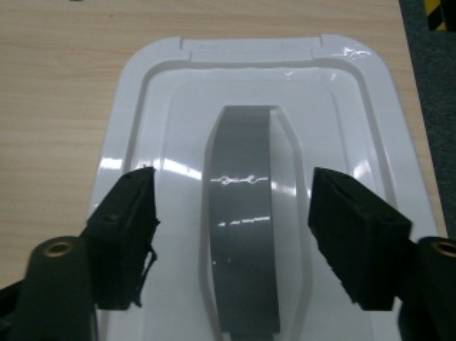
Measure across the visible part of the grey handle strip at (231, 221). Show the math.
Real size ≈ 2.3 cm
Edges: (209, 223), (270, 220)
Size in the image = √((270 − 209)² + (223 − 220)²) = 61 px
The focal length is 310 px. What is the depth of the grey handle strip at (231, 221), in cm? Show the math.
Distance from the camera = focal length × real size ÷ size in the image = 310 × 2.3 ÷ 61 = 11.7 cm
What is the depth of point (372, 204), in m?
0.076
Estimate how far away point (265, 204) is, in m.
0.119
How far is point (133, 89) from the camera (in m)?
0.197
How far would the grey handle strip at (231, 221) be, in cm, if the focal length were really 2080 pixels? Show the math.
Distance from the camera = focal length × real size ÷ size in the image = 2080 × 2.3 ÷ 61 = 78.4 cm
